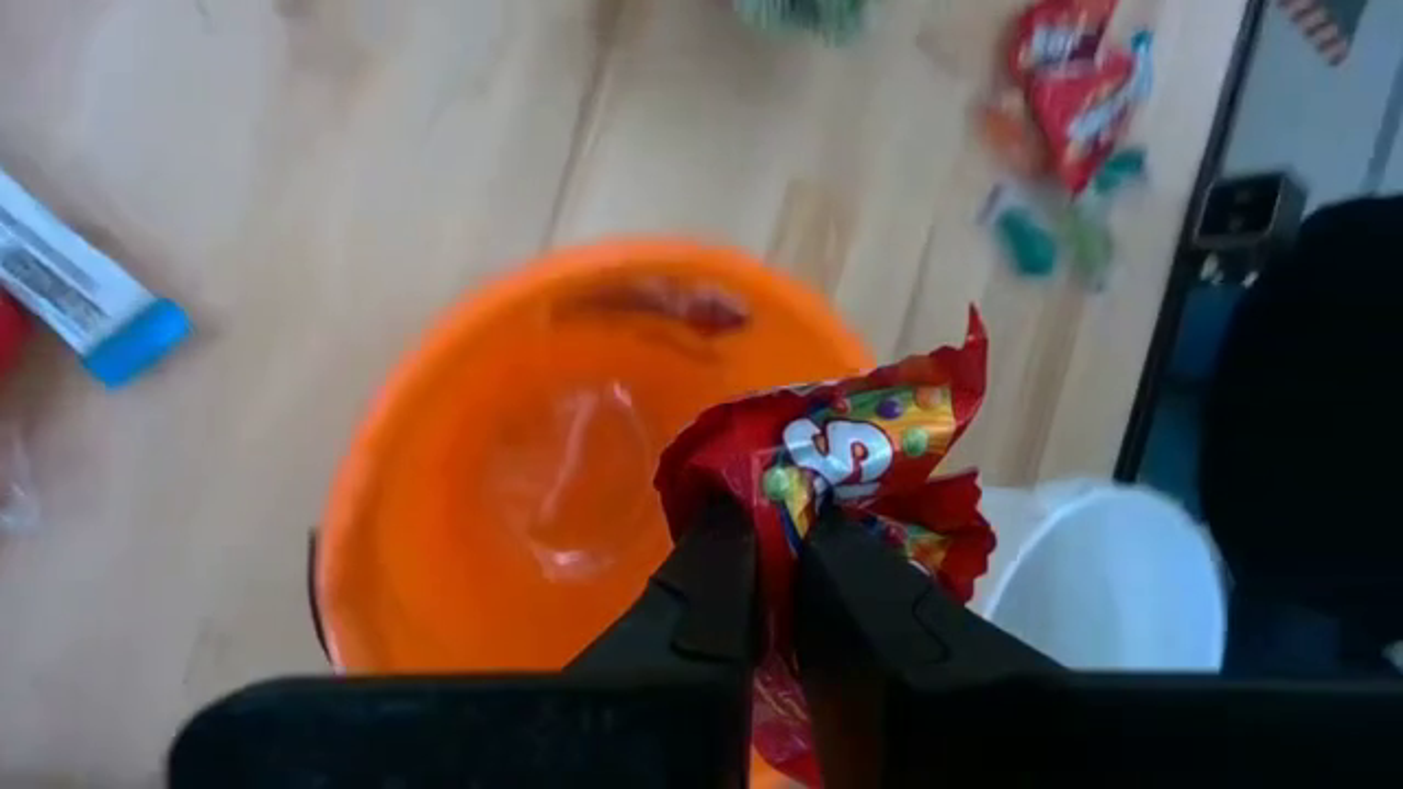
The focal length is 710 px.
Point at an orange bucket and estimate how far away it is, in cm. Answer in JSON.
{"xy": [494, 538], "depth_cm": 29.5}
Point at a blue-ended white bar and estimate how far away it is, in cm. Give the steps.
Position in the image: (119, 325)
Edges: (43, 319), (97, 250)
Span in pixels = √((97 − 43)² + (319 − 250)²) = 88 px
Actual span ≈ 2.8 cm
Depth = focal length × actual span ÷ span in pixels = 710 × 2.8 ÷ 88 = 22.6 cm
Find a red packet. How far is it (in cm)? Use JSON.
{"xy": [840, 441], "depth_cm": 10.0}
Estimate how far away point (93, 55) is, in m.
0.24
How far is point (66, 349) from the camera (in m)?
0.24
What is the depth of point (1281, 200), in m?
0.41
